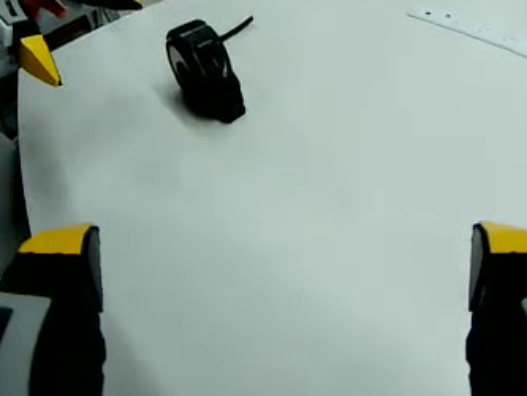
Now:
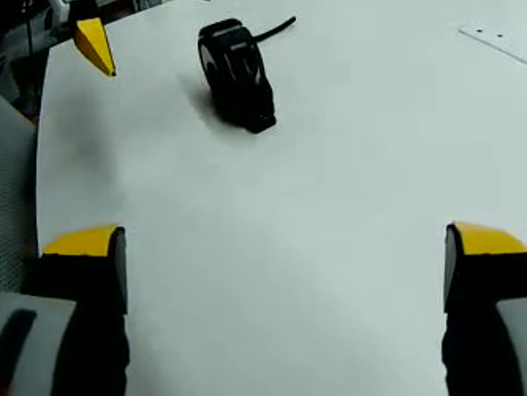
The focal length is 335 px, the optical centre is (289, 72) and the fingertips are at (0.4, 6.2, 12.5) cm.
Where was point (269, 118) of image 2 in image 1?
[240, 107]
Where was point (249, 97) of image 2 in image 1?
[218, 91]
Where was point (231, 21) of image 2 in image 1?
[197, 22]
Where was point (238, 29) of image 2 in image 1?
[203, 28]
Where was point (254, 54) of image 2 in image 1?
[220, 50]
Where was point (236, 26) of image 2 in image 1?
[201, 26]
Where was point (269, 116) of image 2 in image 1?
[239, 106]
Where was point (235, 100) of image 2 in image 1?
[204, 95]
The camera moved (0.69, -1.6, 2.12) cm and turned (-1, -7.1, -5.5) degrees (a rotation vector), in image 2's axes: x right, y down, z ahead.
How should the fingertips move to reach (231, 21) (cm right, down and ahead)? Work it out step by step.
Match in image 1: (197, 22)
Lens distortion: too large to triangulate
Depth by eye ≈ 31.8 cm
Right of the camera = (x - centre x) × depth / focal length = (231 - 289) × 31.8 / 335 = -5.5 cm
Down from the camera = (y - centre y) × depth / focal length = (21 - 72) × 31.8 / 335 = -4.8 cm
From the fingertips = (right, down, depth) - fingertips = (-5.5, -4.8, 31.8) - (0.4, 6.2, 12.5) = (-5.9, -11.0, 19.3) cm
If I closed now, would that point be between the fingertips? no
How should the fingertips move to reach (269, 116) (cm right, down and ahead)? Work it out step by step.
Match in image 1: (239, 106)
Lens distortion: small
Corrected for the turn = (239, 106) rotated by (1, 7.1, 5.5) degrees = (278, 97)
Parallax in y = 97 - 116 = -19 px
Pixels from centre = 97 - 72 = 25 px
Depth = (focal length × move down - pixels from centre × move ahead) / parallax = (335 × (-1.6) - 25 × 2.12) / (-19) = (-536 - 53) / (-19) = -589 / (-19) = 31.0 cm
Right of the camera = (x - centre x) × depth / focal length = (269 - 289) × 31.0 / 335 = -1.9 cm
Down from the camera = (y - centre y) × depth / focal length = (116 - 72) × 31.0 / 335 = 4.1 cm
From the fingertips = (right, down, depth) - fingertips = (-1.9, 4.1, 31.0) - (0.4, 6.2, 12.5) = (-2.3, -2.1, 18.5) cm
If I closed now, would that point be between the fingertips? no
